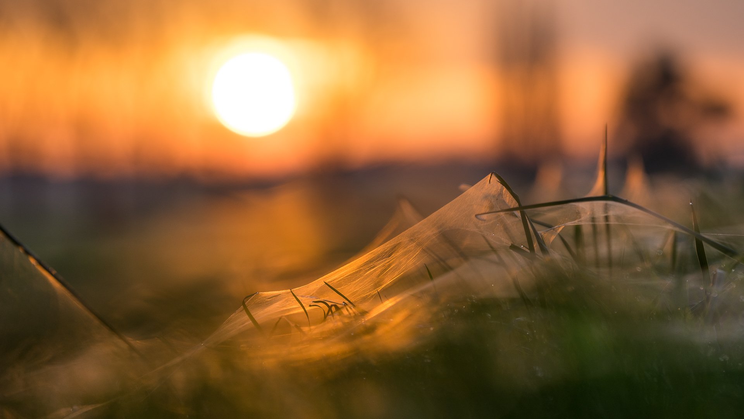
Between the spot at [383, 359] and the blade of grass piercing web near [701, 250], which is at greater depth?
The blade of grass piercing web near [701, 250].
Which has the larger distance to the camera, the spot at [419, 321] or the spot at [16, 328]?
The spot at [16, 328].
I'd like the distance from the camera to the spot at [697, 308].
22.7 centimeters.
